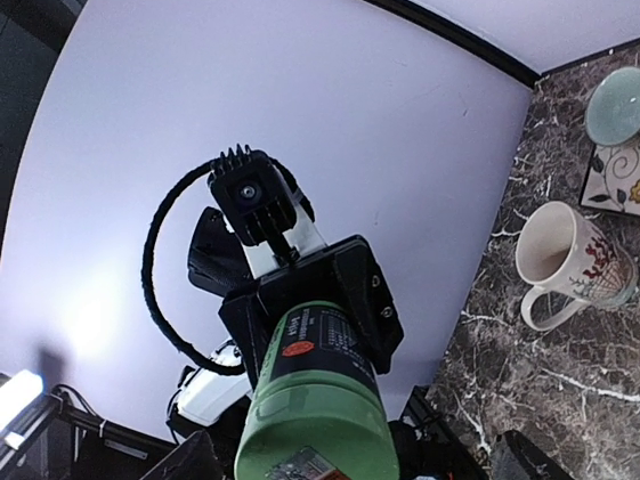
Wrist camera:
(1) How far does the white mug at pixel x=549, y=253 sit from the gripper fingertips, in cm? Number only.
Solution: 39.1
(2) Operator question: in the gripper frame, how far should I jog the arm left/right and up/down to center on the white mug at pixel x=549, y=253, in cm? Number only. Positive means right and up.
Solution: 22.1, -8.5
